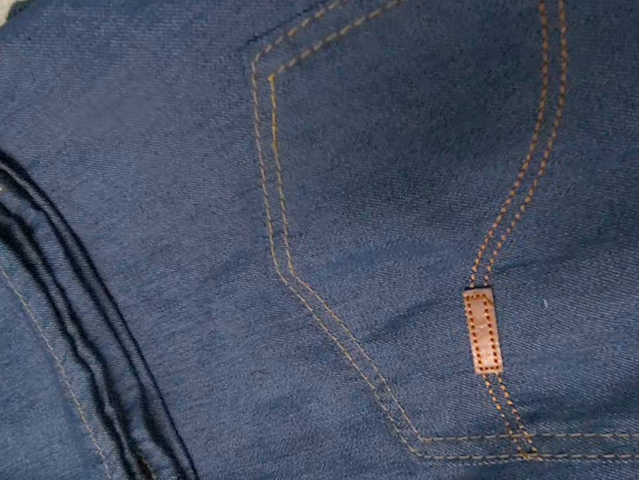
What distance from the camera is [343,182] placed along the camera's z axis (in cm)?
16.3

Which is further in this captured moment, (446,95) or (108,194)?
(108,194)

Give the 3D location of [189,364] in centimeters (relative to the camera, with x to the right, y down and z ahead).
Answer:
(-5.4, 5.0, 21.1)

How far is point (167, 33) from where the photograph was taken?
0.169 metres

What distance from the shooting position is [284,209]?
17.4 cm

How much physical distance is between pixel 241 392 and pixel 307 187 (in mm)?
89

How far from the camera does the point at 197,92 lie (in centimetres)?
17.4

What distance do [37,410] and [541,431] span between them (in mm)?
221

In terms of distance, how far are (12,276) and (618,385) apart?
9.28 inches

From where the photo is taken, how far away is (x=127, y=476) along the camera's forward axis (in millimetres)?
224

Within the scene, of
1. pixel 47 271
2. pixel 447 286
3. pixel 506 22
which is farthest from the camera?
pixel 47 271

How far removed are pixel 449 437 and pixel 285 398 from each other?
0.220 ft

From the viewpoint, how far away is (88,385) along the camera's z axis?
22.1 cm

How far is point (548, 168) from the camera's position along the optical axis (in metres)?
0.140

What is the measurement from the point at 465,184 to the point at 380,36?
47 mm

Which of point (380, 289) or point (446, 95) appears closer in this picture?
point (446, 95)

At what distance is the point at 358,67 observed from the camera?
15.1 centimetres

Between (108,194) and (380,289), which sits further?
(108,194)

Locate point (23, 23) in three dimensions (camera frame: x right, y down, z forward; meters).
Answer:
(-0.101, -0.069, 0.190)

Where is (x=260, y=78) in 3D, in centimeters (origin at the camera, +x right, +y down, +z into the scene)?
(-1.8, -4.7, 16.4)

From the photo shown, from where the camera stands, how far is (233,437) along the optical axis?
8.24 inches

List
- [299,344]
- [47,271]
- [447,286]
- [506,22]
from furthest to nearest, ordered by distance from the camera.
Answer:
[47,271] > [299,344] > [447,286] > [506,22]

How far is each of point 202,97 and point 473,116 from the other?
0.294 feet
